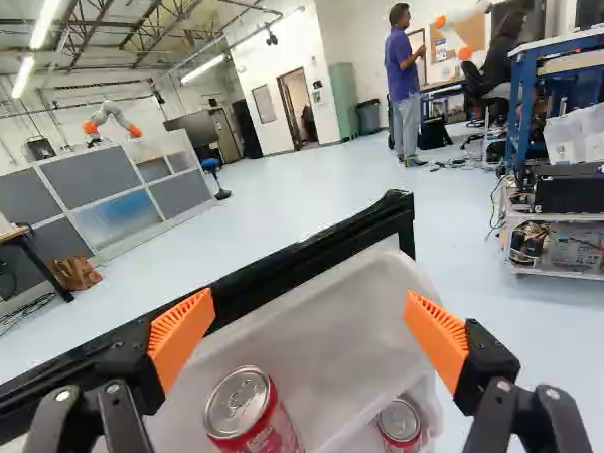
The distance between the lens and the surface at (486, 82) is 2.91 m.
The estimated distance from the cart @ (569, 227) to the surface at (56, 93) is 9.28 m.
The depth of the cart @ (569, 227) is 0.93 m.
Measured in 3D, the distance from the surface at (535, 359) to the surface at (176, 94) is 9.31 m.
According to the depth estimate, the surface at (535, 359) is 0.76 m from the camera.
